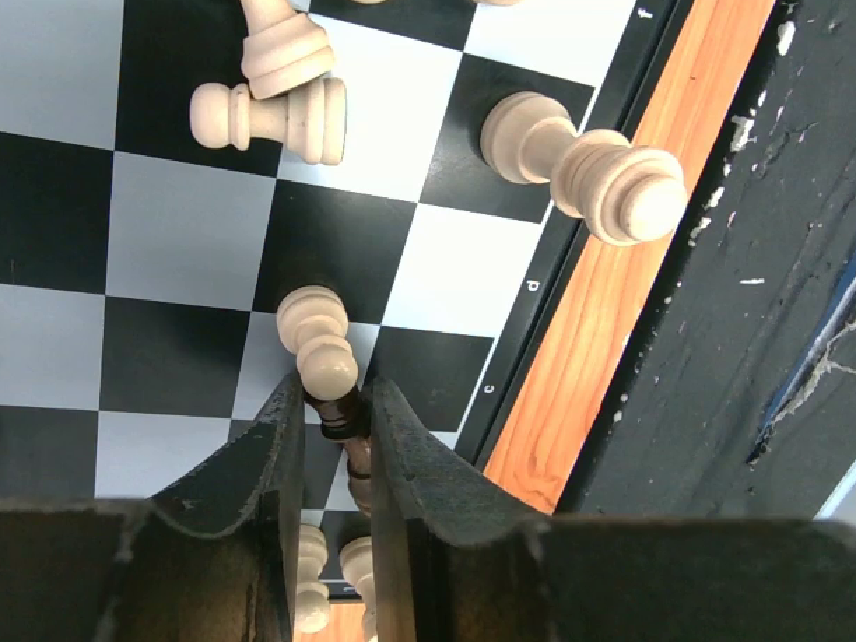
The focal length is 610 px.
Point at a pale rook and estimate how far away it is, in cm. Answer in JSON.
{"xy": [298, 119], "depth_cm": 10.6}
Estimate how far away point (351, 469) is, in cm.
15.6
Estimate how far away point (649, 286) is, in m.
0.18
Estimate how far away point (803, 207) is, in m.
0.18
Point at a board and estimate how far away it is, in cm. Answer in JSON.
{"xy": [97, 248], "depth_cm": 12.4}
